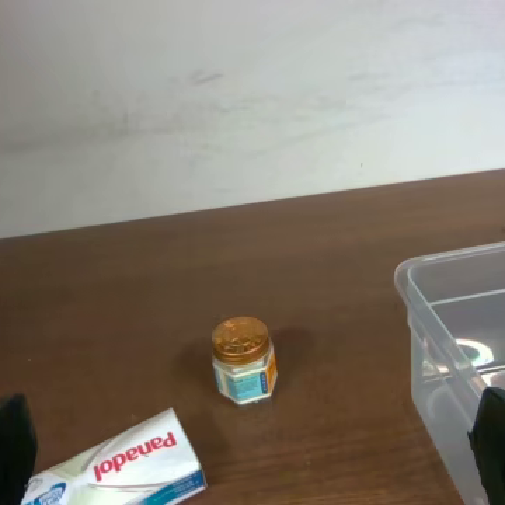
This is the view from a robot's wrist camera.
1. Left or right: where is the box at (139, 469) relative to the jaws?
It's left for the box at (139, 469).
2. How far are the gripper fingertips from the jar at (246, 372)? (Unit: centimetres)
About 22 centimeters.
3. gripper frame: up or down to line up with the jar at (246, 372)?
It's down.
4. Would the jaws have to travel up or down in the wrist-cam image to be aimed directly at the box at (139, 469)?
Should be down.
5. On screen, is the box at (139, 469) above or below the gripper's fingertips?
In the 2D image, the box at (139, 469) is below the gripper's fingertips.
